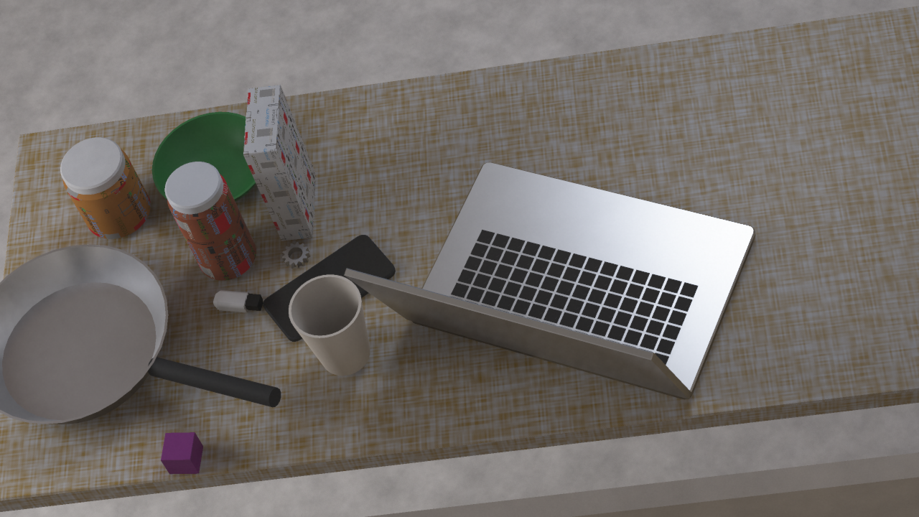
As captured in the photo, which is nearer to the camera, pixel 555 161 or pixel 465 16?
pixel 555 161

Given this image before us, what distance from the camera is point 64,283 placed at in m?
2.261

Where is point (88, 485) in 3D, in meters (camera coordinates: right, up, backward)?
(-0.412, -0.252, -2.112)

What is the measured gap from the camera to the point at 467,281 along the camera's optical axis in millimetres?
2159

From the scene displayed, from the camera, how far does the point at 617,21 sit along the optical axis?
10.767 ft

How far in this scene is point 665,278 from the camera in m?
2.118

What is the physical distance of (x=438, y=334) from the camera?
2.142 m

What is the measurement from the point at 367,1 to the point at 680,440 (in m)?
1.059

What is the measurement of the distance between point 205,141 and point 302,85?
0.997 meters

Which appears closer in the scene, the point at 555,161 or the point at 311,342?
the point at 311,342

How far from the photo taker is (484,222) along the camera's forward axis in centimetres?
220.1

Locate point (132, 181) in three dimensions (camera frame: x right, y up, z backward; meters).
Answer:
(-0.387, 0.091, -2.248)

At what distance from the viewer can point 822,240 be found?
2.124 meters

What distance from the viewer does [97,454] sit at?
213.2 cm

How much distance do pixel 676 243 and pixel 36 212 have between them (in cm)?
79.2

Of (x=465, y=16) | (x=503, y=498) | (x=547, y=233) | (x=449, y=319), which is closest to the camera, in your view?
(x=449, y=319)

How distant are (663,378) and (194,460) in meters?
0.528
